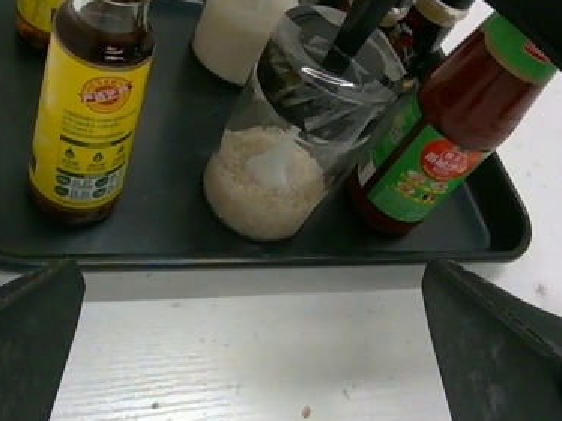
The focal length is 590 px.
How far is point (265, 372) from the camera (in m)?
0.277
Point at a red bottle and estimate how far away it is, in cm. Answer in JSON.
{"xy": [478, 95], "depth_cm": 27.8}
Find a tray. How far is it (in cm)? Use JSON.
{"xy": [167, 229], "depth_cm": 30.1}
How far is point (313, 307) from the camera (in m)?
0.309
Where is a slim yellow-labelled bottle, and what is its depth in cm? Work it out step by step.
Location: (101, 45)
Endpoints: (50, 44), (151, 62)
Apparent span = √((151 − 50)² + (62 − 44)²) = 103 px
True span ≈ 3.6 cm
Depth = focal length × true span / apparent span = 590 × 3.6 / 103 = 20.6 cm
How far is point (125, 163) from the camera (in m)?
0.265
